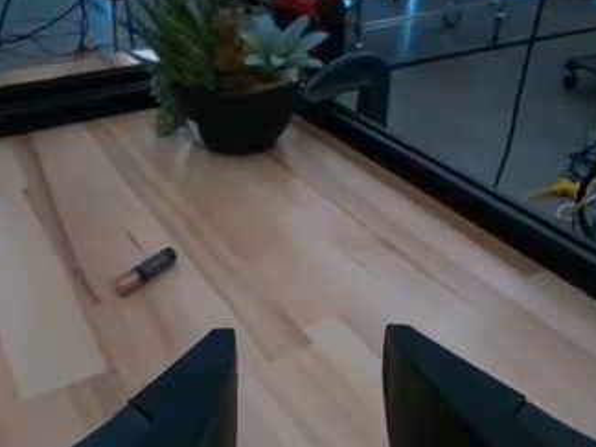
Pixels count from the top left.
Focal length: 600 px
How far is the spot at 74,330 from where the picture was taken?
Options: 143 mm | 295 mm
=> 295 mm
Tell me the distance between the spot at 446,146 and the spot at 21,438.
Options: 3755 mm | 2420 mm
=> 2420 mm
Hey, which is nearer the camera, the spot at 102,135 or the spot at 475,35?
Options: the spot at 475,35 | the spot at 102,135
=> the spot at 102,135
How far is the spot at 446,146 from me, looking through this camera?
Options: 2515 mm | 12188 mm | 4256 mm | 7202 mm
=> 2515 mm
What distance is the spot at 21,438 from the camera at?
Options: 515 mm | 235 mm
=> 235 mm
From where this photo was taken, how far away is the spot at 275,81?
Options: 440 mm | 743 mm
=> 440 mm
